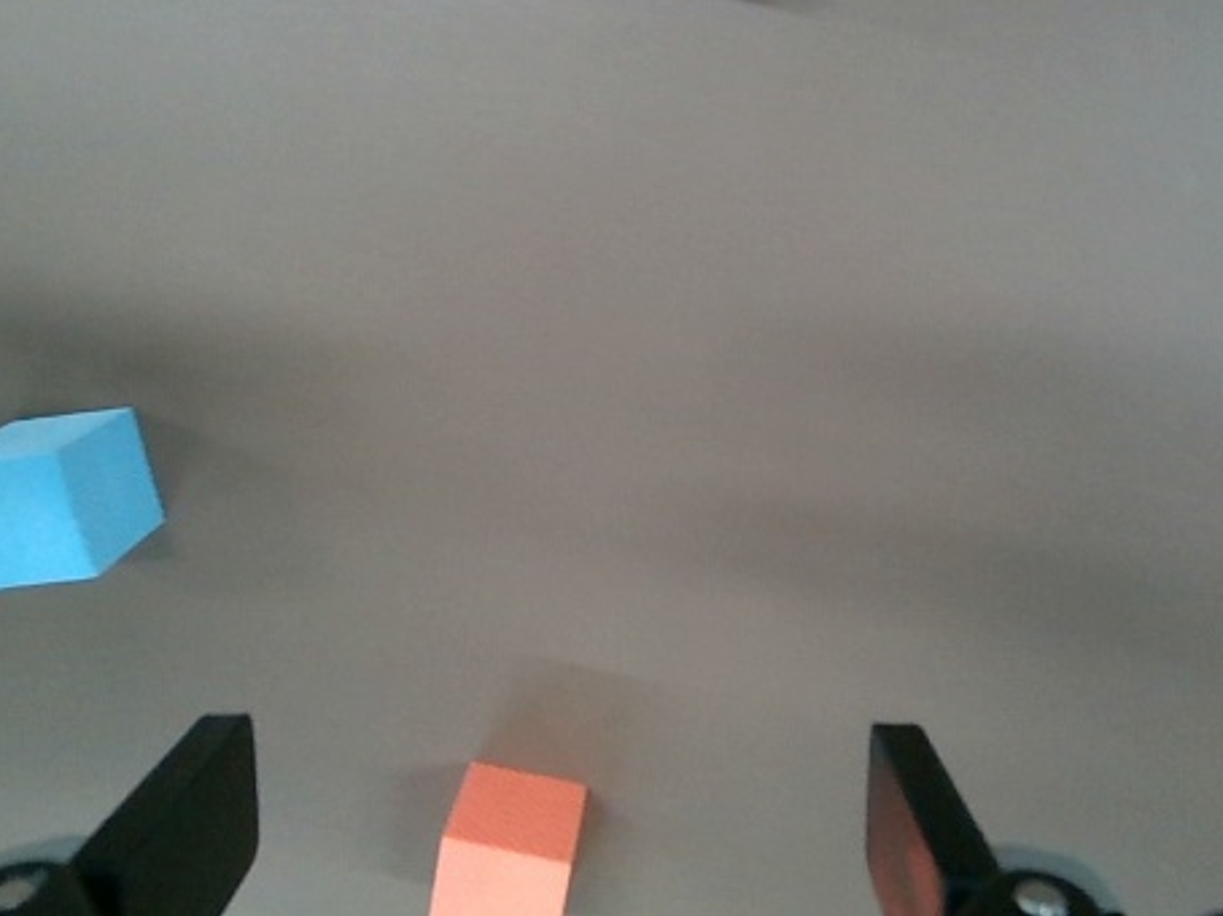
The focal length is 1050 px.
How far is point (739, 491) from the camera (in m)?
0.48
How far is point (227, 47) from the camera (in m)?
0.44
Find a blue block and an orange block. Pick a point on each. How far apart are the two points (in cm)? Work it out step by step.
Blue block: at (41, 491), depth ~ 43.6 cm
Orange block: at (507, 863), depth ~ 47.3 cm
Difference in the image plane ~ 25.9 cm
Depth difference = 47.3 - 43.6 = 3.7 cm
Total distance = sqrt(difference in the image plane**2 + depth difference**2) = sqrt(25.9**2 + 3.7**2) = 26.2 cm
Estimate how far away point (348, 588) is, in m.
0.50
